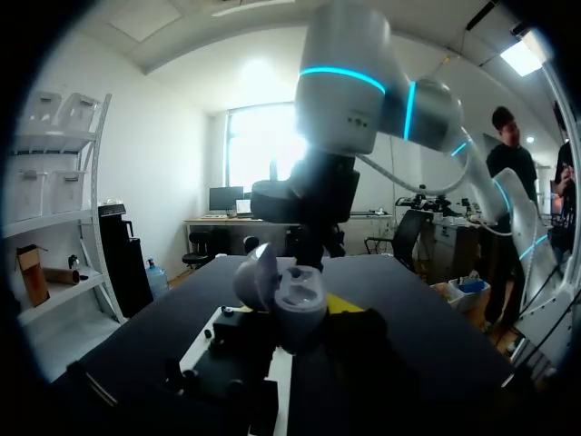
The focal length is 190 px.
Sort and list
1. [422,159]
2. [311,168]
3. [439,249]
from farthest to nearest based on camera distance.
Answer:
[422,159] → [439,249] → [311,168]

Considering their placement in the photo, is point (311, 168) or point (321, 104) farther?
point (311, 168)

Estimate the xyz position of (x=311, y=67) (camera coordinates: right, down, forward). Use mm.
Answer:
(12, -150, 140)

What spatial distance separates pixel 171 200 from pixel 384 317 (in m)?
2.521

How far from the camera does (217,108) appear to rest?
258.7 centimetres

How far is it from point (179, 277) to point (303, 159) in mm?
2552

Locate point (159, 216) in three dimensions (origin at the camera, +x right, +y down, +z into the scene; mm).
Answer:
(-1646, -65, 1817)

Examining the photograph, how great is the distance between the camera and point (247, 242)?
1747mm

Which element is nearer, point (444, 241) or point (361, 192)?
point (444, 241)

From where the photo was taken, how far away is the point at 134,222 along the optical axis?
1.420 m

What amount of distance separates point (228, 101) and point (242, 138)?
2.361ft

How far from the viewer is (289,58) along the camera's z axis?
1.589 metres

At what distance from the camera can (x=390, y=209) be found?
9.408ft

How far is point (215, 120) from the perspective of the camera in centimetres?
282.1

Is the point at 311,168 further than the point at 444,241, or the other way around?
the point at 444,241

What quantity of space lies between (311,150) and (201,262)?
6.162ft

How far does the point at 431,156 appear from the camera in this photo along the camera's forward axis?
2414mm

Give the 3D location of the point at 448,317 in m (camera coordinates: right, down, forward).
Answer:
(0.290, 0.185, 0.252)

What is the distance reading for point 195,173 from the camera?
100.14 inches

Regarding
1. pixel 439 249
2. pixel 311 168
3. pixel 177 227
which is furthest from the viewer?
pixel 177 227

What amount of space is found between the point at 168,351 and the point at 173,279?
232.8cm

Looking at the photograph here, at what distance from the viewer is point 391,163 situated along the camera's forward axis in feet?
9.222

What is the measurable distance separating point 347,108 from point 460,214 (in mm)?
2329
